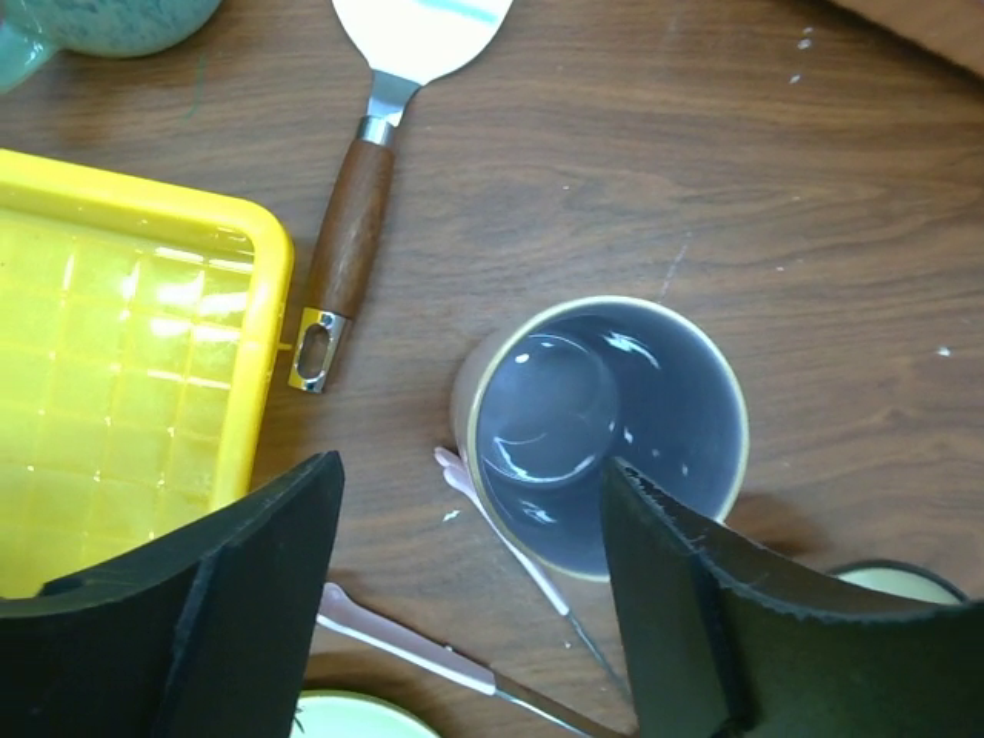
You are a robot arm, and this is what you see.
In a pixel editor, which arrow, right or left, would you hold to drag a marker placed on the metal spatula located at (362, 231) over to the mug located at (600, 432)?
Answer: Right.
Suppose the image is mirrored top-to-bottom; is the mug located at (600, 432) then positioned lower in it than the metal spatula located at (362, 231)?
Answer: No.
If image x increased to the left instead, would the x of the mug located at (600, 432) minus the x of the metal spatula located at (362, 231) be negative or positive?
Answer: Negative.
